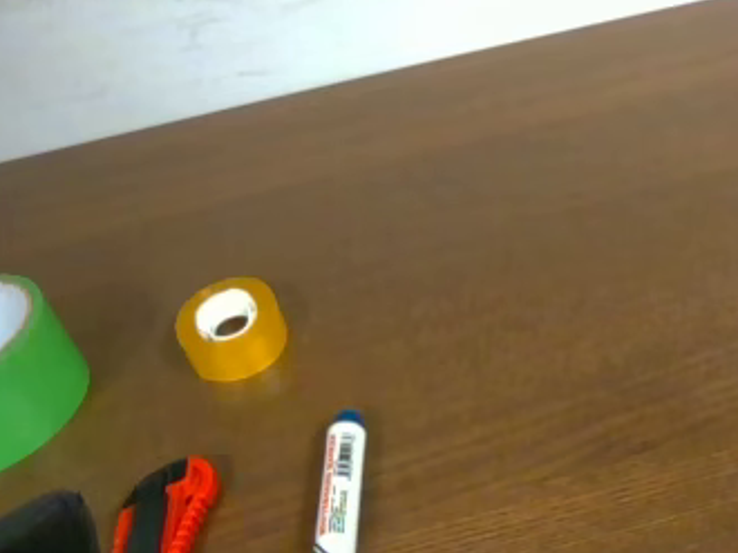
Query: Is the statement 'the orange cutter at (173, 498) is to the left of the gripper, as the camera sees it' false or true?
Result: True.
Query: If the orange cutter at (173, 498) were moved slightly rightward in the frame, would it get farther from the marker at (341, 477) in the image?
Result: No.
